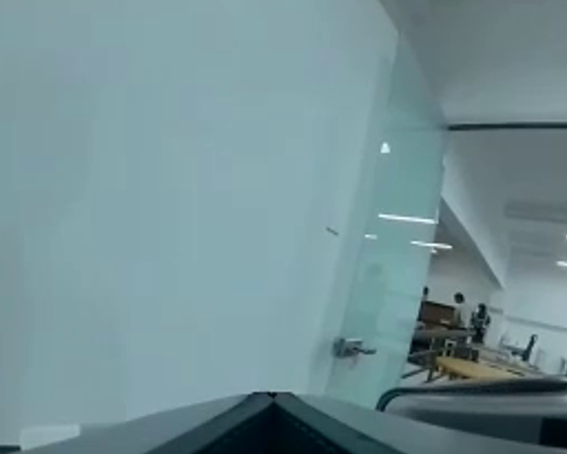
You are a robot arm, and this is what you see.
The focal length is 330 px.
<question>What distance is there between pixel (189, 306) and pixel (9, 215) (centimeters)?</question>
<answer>About 45.7 centimeters apart.</answer>
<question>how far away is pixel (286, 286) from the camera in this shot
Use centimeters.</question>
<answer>106.8 centimeters or so.</answer>
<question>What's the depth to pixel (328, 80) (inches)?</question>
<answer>Maybe 44.0 inches.</answer>
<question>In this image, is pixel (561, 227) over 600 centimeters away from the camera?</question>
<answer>No.</answer>
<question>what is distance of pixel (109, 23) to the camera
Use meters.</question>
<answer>I'd estimate 0.573 meters.</answer>
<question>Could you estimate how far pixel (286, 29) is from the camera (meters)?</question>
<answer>The camera is 0.941 meters from pixel (286, 29).</answer>
